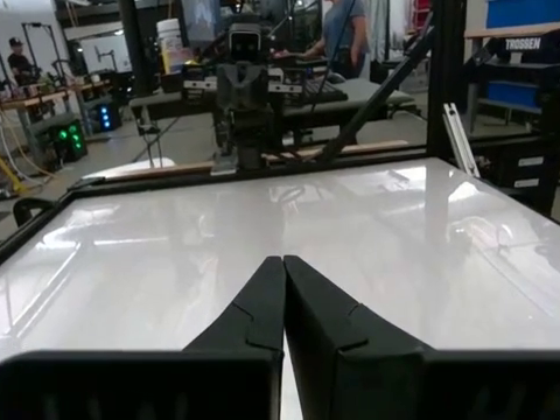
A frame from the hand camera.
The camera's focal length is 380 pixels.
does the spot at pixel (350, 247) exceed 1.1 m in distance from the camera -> Nope.
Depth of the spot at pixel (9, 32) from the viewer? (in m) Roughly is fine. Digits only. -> 4.14
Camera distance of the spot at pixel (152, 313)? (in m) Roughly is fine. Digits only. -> 0.39
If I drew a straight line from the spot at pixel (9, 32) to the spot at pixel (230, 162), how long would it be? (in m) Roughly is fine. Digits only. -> 4.94
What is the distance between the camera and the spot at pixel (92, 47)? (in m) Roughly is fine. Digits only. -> 4.58
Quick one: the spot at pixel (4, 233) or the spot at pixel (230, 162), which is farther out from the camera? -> spot at pixel (4, 233)
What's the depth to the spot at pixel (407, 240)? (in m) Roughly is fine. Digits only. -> 0.48
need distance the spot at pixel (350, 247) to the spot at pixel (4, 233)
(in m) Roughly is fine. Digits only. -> 3.17
